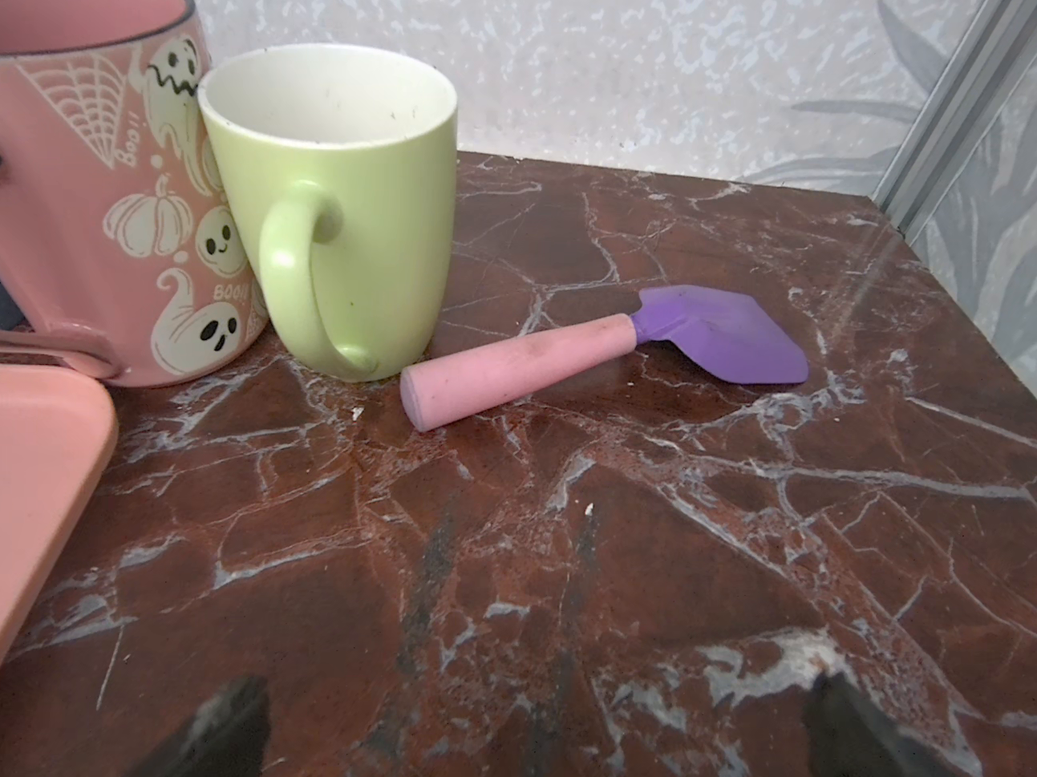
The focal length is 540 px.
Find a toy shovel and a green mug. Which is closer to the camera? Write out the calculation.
Toy shovel: at (597, 349), depth ~ 23.2 cm
Green mug: at (339, 198), depth ~ 16.5 cm
Compare the depths: 16.5 < 23.2
Closer to the camera: green mug
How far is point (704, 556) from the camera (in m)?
0.201
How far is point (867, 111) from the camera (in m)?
0.412
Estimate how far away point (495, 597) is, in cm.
18.2
